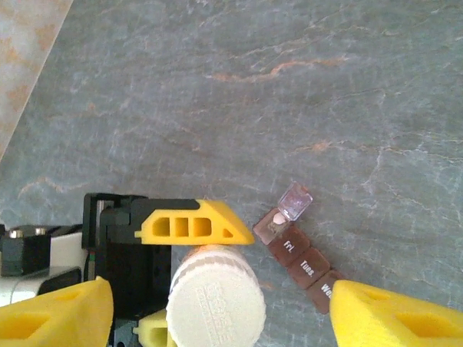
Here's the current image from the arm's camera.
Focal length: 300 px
In the gripper's forward direction, the gap from the tips to the white ribbed cap located at (x=216, y=305) measures 0.02 m.
As shown by the wrist cam, the gripper reaches the white ribbed cap located at (x=216, y=305) in aim by moving down.
